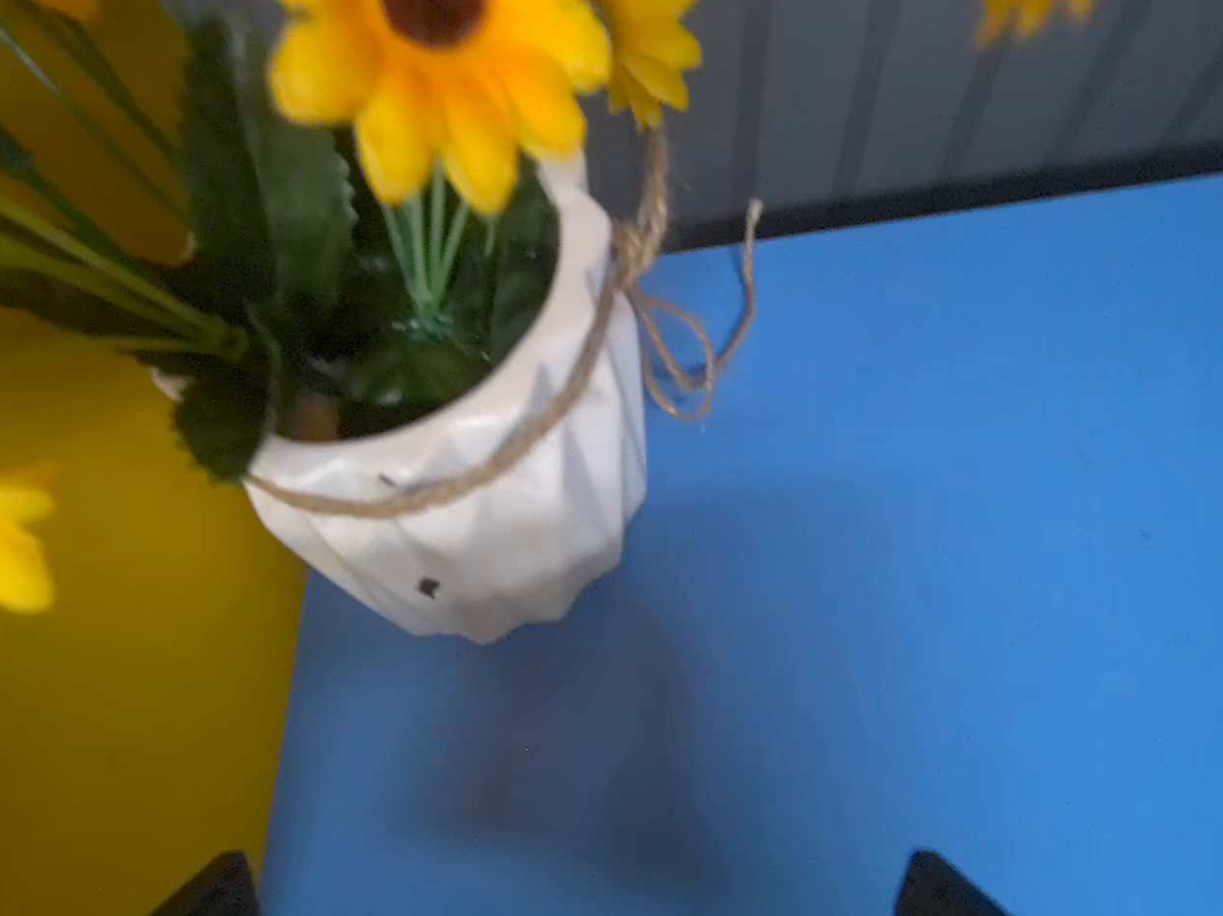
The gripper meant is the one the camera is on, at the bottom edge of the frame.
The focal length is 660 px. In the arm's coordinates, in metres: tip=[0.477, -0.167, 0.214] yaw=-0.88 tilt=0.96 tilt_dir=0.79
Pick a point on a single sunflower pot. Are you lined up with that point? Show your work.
Single sunflower pot: pixel (477, 537)
Spot straight below the gripper: (607, 881)
Offset right in the image ≈ -0.017 m
Offset up in the image ≈ 0.052 m
Image right, in the arm's axes = (cos(yaw), sin(yaw)) = (cos(-0.88), sin(-0.88)) = (0.637, -0.771)
Image up, in the arm's axes = (-sin(yaw), cos(yaw)) = (0.771, 0.637)
Move = offset right × image right + offset up × image up = -0.017 × (0.637, -0.771) + 0.052 × (0.771, 0.637) = (0.029, 0.046) m
Goal = tip + move = (0.477, -0.167) + (0.029, 0.046) = (0.506, -0.121) m
Distance to move = √(0.029² + 0.046²) = 0.054 m
Lined up (within 0.02 m)? 0.054 ≥ 0.02, so no
